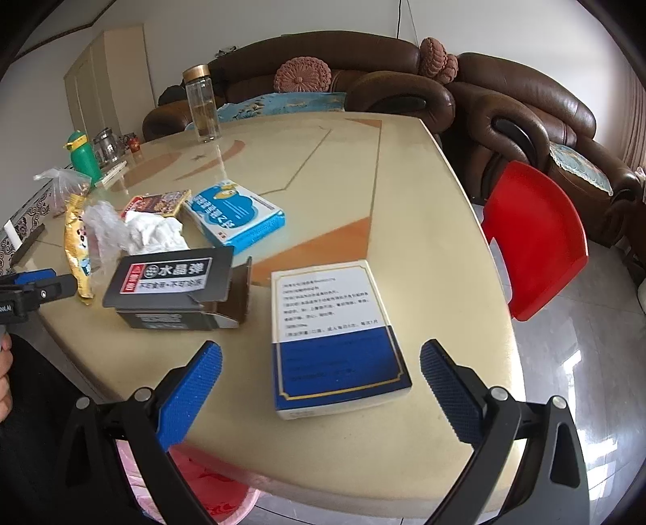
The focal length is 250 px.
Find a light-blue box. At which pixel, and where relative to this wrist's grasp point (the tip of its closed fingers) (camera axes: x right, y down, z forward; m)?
[235,216], offset (-0.073, -0.084, 0.072)

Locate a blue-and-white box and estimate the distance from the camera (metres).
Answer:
[339,339], 0.115 metres

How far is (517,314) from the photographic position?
10.83 inches

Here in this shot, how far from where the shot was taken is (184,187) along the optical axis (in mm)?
317

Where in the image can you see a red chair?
[532,238]

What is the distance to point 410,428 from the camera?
0.102 metres

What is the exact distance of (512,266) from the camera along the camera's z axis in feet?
1.062

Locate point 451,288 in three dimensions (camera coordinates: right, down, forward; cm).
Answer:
(9.5, 1.2, 16.0)

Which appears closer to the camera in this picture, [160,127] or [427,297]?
[427,297]

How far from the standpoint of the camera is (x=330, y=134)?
431 millimetres

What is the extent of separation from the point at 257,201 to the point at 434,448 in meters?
0.228

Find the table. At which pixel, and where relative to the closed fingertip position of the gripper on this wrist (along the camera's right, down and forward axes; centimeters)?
(343, 173), offset (3.0, -16.1, 16.5)

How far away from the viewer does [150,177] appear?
1.277ft

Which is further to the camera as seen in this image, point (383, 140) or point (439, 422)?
point (383, 140)

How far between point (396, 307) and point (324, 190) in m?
0.166

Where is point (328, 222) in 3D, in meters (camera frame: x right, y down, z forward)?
(0.008, -0.045, 0.222)

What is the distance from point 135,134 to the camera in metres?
1.758

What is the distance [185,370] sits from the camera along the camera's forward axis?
81mm

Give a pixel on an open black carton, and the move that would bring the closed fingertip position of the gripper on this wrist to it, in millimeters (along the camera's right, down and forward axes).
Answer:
(169, 282), offset (-96, -30, 8)

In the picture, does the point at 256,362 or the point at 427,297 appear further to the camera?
the point at 427,297

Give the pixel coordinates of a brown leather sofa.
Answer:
(504, 97)

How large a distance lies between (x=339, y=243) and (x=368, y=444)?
14.7 cm

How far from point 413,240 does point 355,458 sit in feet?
0.547
